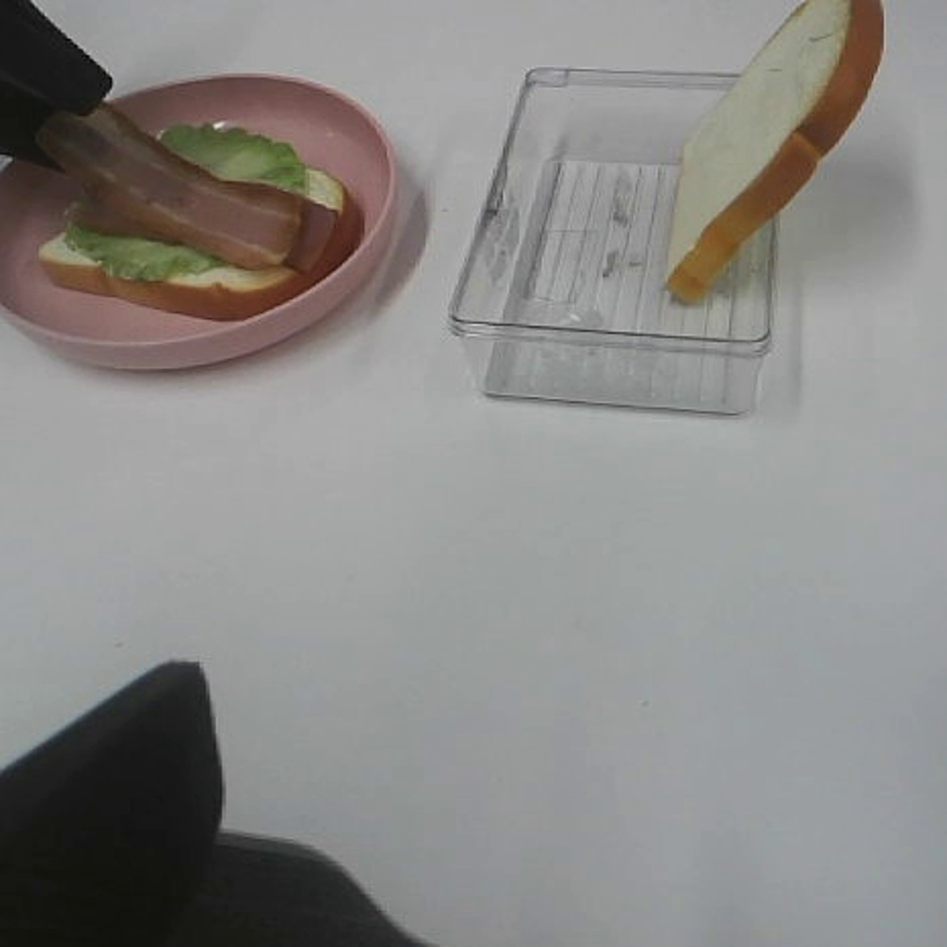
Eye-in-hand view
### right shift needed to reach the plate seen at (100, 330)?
no

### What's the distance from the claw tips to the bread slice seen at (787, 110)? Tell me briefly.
Approximately 35.3 cm.

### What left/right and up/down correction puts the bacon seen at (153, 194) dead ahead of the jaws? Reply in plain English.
Needs 19.4 cm left and 1.3 cm up to point at the bacon seen at (153, 194).

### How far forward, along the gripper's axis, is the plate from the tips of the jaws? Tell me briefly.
Around 37.1 cm to go.

